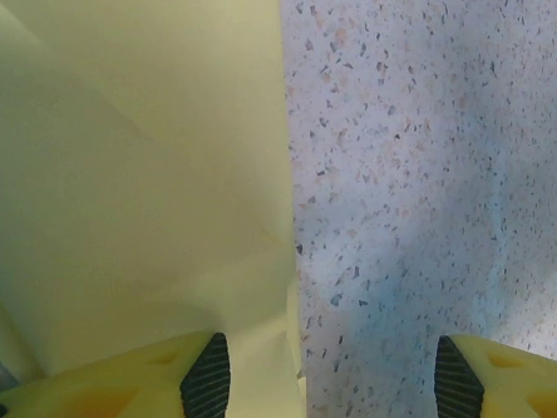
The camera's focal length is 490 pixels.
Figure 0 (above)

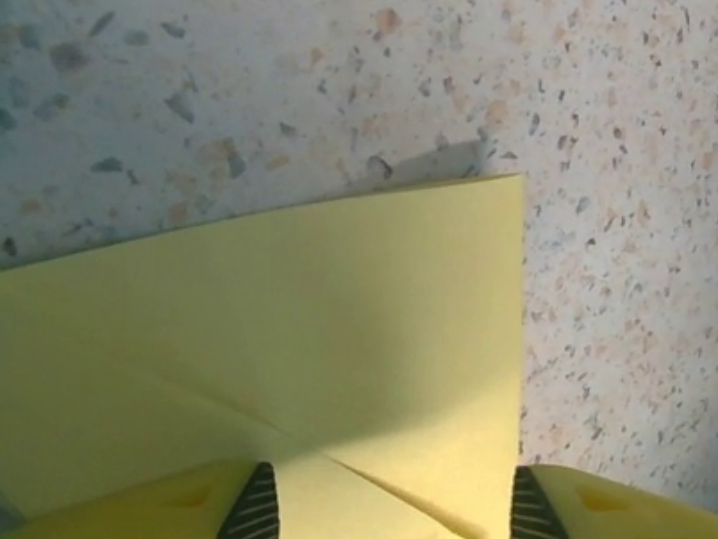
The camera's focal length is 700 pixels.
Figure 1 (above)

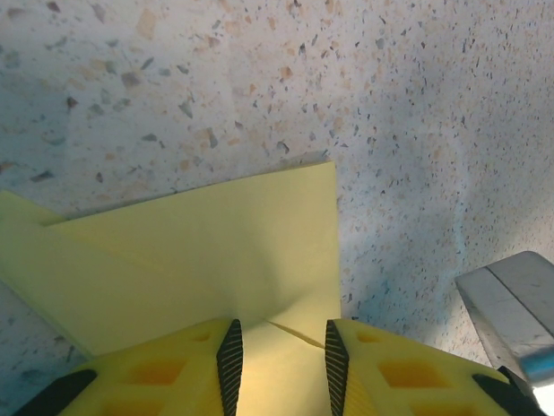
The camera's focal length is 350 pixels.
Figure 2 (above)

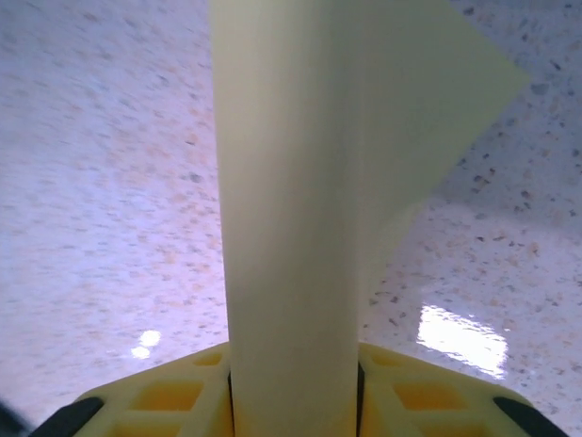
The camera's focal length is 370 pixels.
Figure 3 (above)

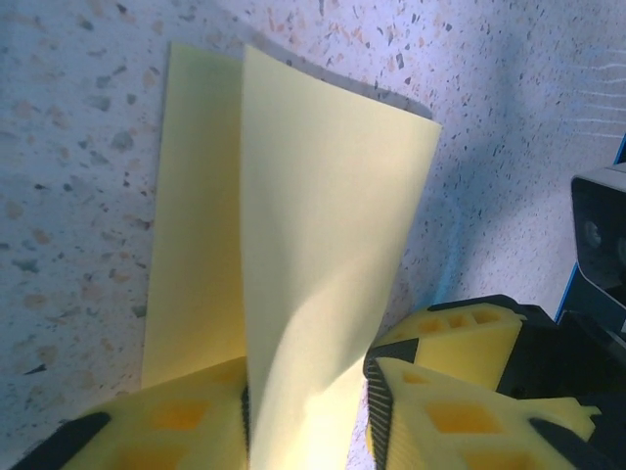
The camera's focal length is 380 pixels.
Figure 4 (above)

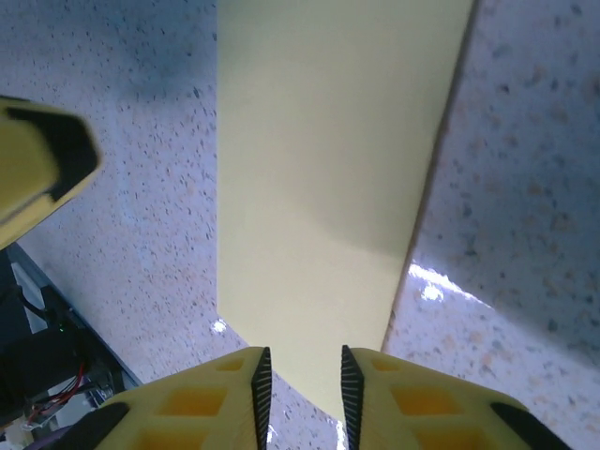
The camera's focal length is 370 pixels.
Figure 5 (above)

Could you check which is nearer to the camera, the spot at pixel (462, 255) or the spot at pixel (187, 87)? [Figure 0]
Measured from the camera, the closer of the spot at pixel (462, 255) and the spot at pixel (187, 87) is the spot at pixel (187, 87).
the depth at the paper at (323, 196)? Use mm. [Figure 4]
The distance between the lens and the paper at (323, 196) is 108 millimeters.
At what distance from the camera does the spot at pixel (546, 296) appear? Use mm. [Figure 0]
The spot at pixel (546, 296) appears at a camera distance of 248 millimeters.
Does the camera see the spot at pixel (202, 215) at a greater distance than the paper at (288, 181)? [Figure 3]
Yep.
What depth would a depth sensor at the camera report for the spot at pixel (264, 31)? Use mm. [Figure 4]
The distance from the camera to the spot at pixel (264, 31) is 80 millimeters.
